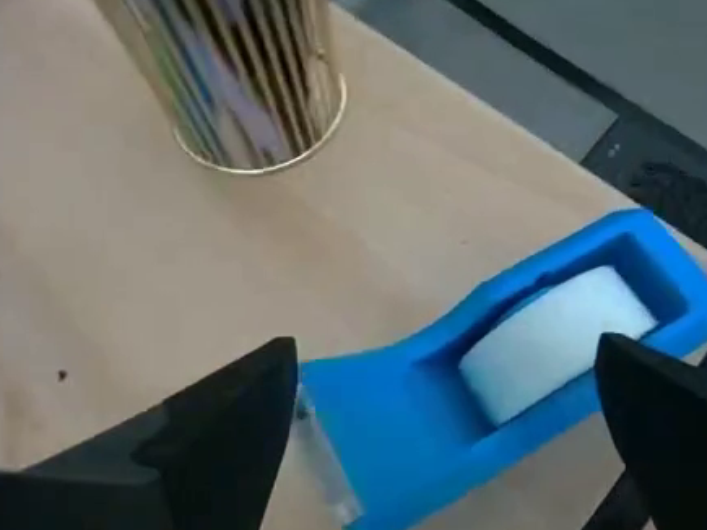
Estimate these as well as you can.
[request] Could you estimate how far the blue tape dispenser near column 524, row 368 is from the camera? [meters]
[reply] Approximately 0.124 m.
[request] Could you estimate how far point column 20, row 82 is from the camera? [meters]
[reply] Approximately 0.265 m.
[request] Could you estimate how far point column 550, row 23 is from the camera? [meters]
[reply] Approximately 1.568 m.
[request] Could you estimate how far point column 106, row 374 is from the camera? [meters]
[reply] Approximately 0.197 m.
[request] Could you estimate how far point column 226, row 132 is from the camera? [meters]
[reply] Approximately 0.214 m.
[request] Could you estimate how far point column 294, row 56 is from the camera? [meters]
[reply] Approximately 0.200 m.
